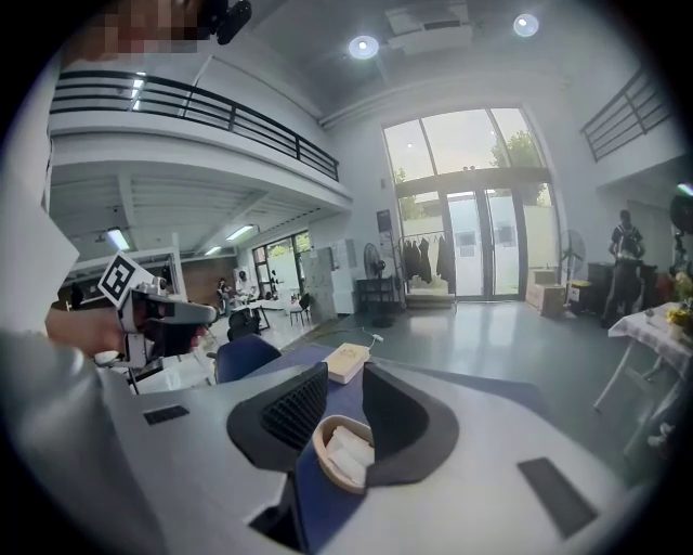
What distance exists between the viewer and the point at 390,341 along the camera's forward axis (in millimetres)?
2252

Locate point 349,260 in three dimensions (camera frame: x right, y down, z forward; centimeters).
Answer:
(6.3, -46.9, 365.1)

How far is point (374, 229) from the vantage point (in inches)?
138.12

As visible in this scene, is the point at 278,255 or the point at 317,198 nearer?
the point at 317,198

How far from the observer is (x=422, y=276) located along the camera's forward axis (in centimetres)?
307.9

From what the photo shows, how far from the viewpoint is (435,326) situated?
2450 millimetres

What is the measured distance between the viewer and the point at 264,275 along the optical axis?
5897 mm

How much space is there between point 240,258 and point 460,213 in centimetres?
732.6

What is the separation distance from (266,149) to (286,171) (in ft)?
1.440

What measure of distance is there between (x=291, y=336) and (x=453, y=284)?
3651 millimetres

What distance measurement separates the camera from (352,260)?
12.231ft

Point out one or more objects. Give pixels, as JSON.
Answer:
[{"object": "box", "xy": [325, 460]}]

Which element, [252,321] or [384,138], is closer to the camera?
[252,321]

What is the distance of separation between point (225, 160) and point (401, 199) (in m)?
3.328

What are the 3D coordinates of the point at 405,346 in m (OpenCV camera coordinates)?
(0.808, 0.886, 2.077)

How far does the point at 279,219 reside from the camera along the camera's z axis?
13.715 ft

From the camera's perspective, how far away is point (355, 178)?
3.479 m

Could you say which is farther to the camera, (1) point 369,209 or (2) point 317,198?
(1) point 369,209
